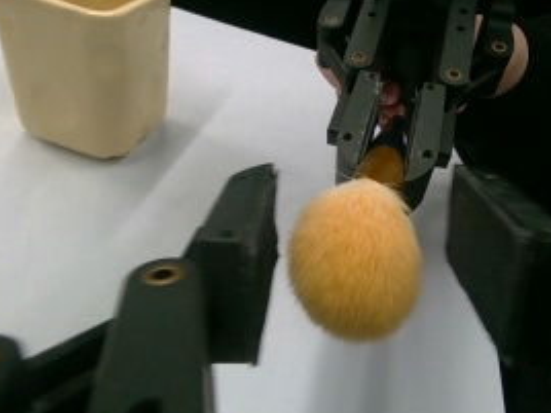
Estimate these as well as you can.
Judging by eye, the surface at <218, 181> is 34 cm from the camera.
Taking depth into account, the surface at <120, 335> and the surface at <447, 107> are 13 cm apart.
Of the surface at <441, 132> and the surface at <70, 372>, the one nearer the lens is the surface at <70, 372>.
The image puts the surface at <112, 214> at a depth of 30 cm.
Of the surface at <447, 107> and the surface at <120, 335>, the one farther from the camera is the surface at <447, 107>.
